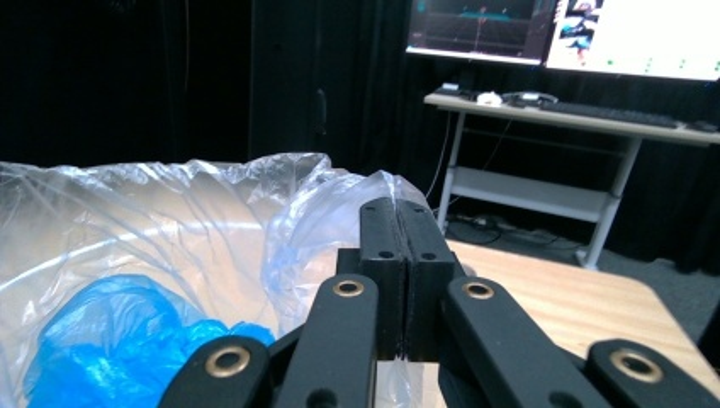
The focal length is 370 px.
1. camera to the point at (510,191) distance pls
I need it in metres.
1.77 meters, roughly.
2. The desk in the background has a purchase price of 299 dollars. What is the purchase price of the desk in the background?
299 dollars.
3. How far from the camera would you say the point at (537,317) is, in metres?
It's 0.41 meters away.
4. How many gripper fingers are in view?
Two fingers.
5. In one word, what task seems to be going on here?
Cleanup
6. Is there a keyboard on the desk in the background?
Yes, a dark keyboard is on the desk.
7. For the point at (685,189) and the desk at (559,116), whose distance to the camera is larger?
That would be the point at (685,189).
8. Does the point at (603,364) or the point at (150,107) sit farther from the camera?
The point at (150,107) is more distant.
